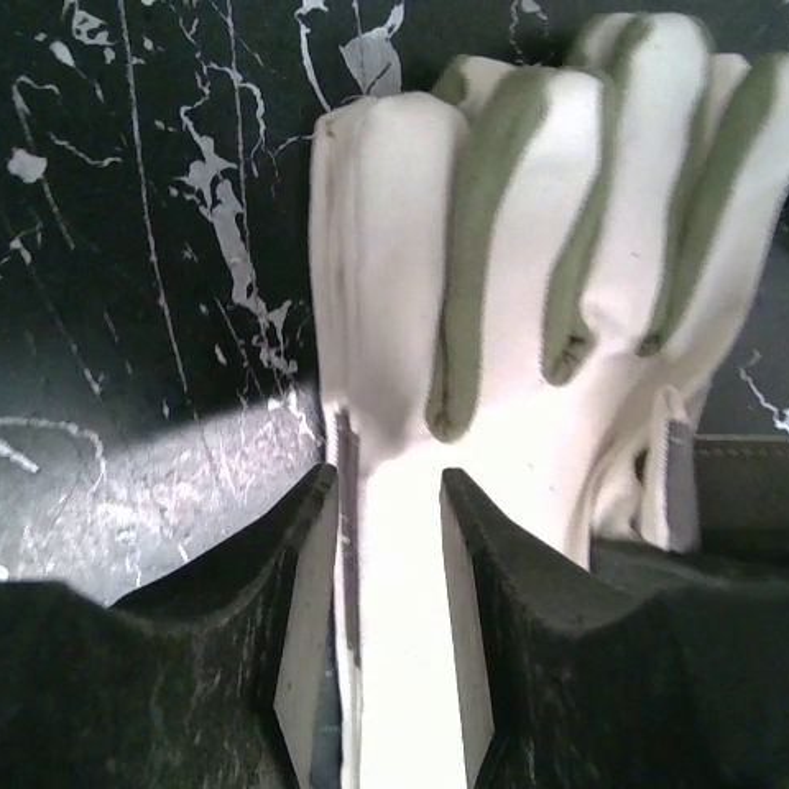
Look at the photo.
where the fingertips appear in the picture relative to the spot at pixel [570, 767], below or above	above
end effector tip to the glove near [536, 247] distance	0.062m
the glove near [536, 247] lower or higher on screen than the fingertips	higher
